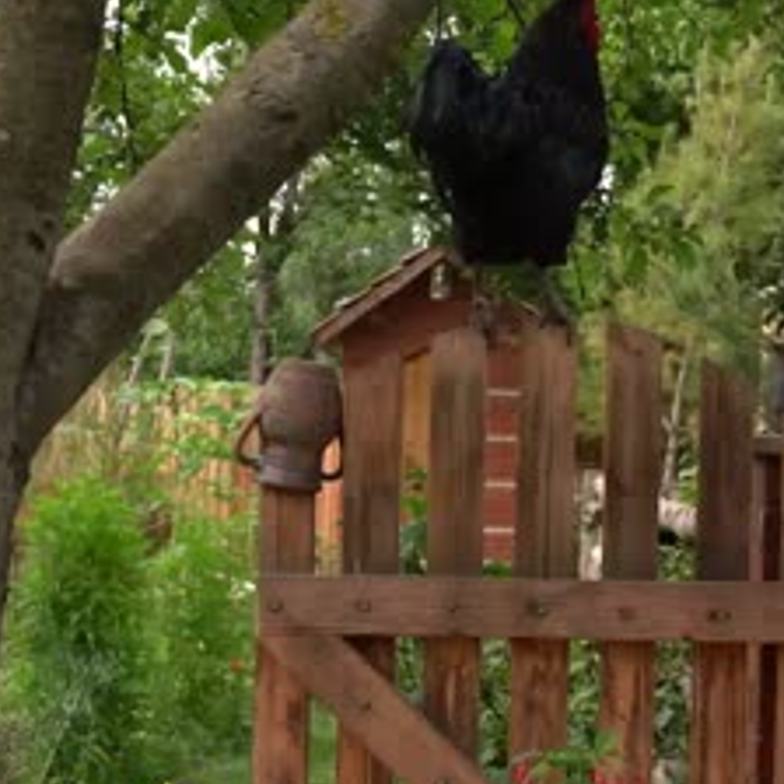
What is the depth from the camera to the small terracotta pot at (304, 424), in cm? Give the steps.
Edges: (299, 357), (299, 492)
Real size parallel to the image plane ≈ 21.3 cm
Size in pixels = 492 - 357 = 135 px
Focal length ≈ 1900 px
Distance = focal length · real size / size in pixels = 1900 · 21.3 / 135 = 299.8 cm
